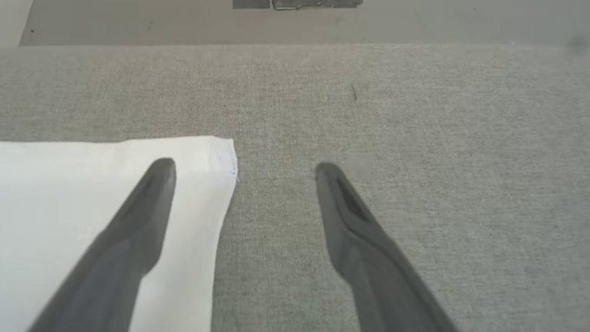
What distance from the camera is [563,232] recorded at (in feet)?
0.592

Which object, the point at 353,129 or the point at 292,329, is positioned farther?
the point at 353,129

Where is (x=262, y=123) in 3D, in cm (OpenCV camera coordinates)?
(-1.6, -2.2, 18.1)

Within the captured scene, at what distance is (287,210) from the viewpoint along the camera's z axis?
0.533 feet

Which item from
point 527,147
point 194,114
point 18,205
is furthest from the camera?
point 527,147

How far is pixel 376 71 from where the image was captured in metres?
0.208

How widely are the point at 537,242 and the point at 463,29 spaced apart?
0.637m

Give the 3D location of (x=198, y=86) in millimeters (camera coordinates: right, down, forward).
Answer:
(-52, -43, 186)

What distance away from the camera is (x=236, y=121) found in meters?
0.178

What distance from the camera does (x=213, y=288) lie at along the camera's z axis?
0.144 m

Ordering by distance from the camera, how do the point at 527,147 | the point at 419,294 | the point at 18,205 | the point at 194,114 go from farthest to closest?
the point at 527,147 → the point at 194,114 → the point at 18,205 → the point at 419,294

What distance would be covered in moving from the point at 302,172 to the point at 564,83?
0.543 ft

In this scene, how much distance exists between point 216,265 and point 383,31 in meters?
0.629

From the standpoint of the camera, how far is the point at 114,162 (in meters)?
0.149

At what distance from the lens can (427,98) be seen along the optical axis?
0.204 meters

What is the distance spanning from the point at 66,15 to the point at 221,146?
657mm

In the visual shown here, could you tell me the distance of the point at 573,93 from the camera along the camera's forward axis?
0.221 meters

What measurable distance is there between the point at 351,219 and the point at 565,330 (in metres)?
0.130

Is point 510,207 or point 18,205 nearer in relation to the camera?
point 18,205

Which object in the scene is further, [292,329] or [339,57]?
[339,57]

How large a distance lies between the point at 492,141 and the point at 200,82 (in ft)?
0.501

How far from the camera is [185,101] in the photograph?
0.590 ft

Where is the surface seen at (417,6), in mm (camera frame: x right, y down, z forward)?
(235, -308, 709)
